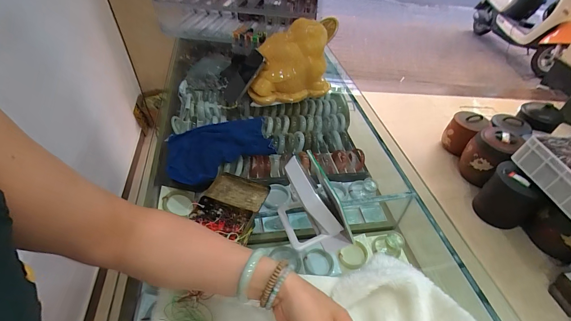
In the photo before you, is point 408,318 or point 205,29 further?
point 205,29

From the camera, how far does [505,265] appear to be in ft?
4.71

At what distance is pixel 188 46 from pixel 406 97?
205.4 cm

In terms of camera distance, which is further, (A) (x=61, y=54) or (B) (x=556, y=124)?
(B) (x=556, y=124)

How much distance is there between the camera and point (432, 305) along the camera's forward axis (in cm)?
40.8

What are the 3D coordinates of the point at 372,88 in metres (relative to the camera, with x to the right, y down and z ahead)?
(0.827, -0.681, 2.660)

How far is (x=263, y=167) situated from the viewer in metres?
0.71

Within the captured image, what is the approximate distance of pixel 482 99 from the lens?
2.35 m

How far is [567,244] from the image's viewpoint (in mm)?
1304

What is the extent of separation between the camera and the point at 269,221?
0.64 metres

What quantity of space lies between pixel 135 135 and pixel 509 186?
2208 millimetres

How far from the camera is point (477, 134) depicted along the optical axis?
1.69 m

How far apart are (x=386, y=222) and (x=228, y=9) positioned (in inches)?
34.78

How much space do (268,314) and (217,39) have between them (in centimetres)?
102.2

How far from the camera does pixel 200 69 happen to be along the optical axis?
103.4 cm

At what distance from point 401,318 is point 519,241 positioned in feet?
4.91

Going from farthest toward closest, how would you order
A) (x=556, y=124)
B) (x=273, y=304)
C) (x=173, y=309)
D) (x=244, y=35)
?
(x=556, y=124) > (x=244, y=35) > (x=173, y=309) > (x=273, y=304)

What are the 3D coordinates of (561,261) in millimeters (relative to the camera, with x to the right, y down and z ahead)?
(1327, 486, 1347)

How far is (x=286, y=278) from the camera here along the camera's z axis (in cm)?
32.1

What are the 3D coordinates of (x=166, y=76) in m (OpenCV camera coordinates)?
(-0.721, -0.510, 1.703)

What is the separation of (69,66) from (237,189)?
1152mm

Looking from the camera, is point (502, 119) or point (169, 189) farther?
point (502, 119)

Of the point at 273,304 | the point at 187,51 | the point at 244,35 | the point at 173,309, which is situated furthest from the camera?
the point at 187,51
